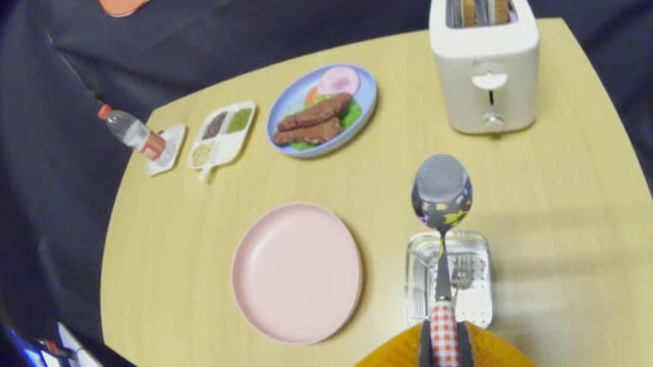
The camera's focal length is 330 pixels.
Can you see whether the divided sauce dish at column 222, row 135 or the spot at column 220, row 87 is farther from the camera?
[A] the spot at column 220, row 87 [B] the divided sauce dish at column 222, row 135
A
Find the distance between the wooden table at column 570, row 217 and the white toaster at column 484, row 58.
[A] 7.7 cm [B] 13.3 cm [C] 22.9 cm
C
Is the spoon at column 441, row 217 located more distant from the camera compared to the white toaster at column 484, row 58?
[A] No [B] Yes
A
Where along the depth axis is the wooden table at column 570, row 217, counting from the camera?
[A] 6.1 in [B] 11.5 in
B
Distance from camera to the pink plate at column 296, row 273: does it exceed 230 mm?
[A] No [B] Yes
B
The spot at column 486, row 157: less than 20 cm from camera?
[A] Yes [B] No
B
